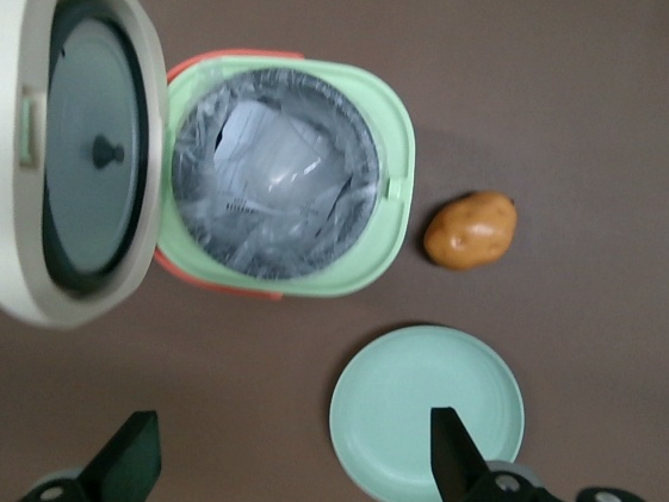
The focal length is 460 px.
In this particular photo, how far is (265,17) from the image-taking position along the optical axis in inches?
18.44

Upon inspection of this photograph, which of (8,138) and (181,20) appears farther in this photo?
(181,20)

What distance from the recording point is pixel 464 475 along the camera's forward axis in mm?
104

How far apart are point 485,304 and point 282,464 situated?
28.1 cm

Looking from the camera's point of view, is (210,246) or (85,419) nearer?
(210,246)

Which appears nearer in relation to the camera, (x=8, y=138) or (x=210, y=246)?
(x=8, y=138)

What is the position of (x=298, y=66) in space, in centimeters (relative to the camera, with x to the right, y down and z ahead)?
(-2.3, -11.9, 29.3)

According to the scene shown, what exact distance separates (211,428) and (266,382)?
0.268ft

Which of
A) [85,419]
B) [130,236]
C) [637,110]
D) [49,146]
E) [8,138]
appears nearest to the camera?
[8,138]

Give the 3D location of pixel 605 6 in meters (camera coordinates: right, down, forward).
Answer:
(0.270, -0.244, 0.455)

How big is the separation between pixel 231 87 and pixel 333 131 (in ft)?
0.231

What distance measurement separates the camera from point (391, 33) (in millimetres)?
465

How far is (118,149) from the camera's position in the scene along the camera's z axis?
27.3 cm

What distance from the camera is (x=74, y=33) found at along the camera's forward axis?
219 millimetres

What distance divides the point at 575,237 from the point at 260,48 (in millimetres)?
381

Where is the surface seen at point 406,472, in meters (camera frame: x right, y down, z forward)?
(0.076, 0.236, 0.489)

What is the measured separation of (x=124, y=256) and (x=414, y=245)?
0.958ft

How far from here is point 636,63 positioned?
1.507 ft

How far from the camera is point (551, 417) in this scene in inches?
19.33

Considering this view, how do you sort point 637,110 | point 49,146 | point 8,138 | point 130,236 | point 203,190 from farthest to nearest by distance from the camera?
point 637,110 → point 203,190 → point 130,236 → point 49,146 → point 8,138

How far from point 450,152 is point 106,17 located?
0.336 meters

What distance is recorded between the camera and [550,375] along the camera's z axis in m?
0.488

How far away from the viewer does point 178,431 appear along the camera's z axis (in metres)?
0.504
